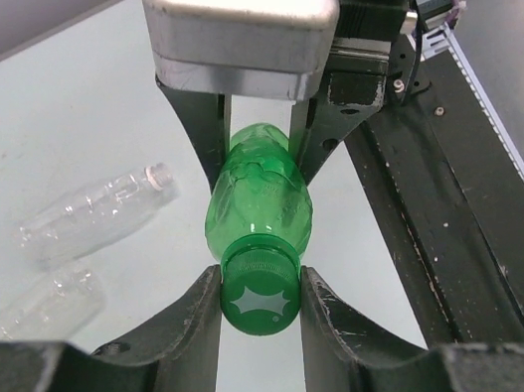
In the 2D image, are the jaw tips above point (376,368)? Yes.
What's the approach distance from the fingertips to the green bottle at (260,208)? Roughly 3.4 cm ahead of the tips.
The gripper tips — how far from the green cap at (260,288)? Around 1.1 cm to the green cap at (260,288).
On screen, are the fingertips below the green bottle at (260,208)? Yes.
